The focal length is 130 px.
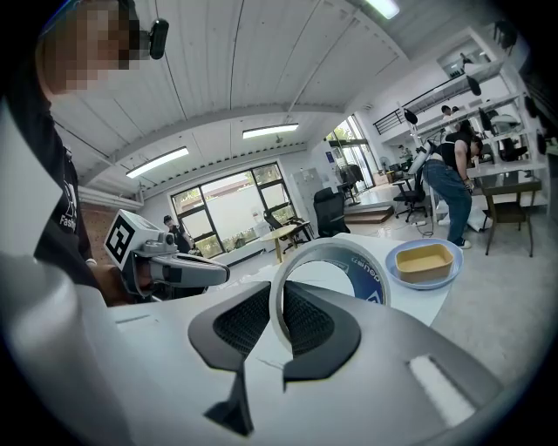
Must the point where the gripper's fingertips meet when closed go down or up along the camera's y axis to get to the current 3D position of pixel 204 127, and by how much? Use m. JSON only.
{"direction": "up", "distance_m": 1.518}

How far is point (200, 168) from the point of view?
3202 millimetres

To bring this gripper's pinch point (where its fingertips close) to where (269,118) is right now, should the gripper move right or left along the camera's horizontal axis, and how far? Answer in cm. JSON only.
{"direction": "left", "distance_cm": 20.1}

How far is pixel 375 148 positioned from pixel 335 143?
97.73 inches

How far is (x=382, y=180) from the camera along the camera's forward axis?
5026 millimetres

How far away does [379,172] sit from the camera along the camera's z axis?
511.8cm

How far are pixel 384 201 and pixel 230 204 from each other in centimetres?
422.1

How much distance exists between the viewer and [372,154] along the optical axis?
5.403m

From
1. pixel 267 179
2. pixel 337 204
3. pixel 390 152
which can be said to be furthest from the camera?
pixel 390 152

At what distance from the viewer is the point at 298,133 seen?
3.401m

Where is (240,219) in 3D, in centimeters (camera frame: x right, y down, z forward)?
(-118.9, 1.9, 384.4)

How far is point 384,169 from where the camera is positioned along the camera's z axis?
17.057ft

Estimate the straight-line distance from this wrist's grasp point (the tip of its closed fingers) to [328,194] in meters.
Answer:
1.789

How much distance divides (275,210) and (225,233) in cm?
169.6

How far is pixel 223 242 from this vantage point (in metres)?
3.668

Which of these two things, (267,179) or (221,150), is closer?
(221,150)

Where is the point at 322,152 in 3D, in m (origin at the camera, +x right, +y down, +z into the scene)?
(1.590, -2.505, 4.520)

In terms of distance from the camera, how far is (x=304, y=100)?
207.2cm

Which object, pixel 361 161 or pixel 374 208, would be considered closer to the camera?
pixel 374 208

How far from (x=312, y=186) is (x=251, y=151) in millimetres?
2097

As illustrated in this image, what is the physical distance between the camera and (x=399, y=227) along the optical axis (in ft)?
5.880

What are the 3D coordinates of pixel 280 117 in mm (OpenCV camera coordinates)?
(9, -2153, 2388)

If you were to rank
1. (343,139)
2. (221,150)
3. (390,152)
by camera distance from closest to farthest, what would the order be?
(221,150) → (343,139) → (390,152)

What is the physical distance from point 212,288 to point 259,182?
320.9 cm

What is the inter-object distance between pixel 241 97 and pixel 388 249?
251.0 centimetres

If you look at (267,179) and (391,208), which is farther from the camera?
(267,179)

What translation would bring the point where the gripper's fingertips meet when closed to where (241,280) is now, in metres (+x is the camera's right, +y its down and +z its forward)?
(-0.774, 1.191, 2.342)
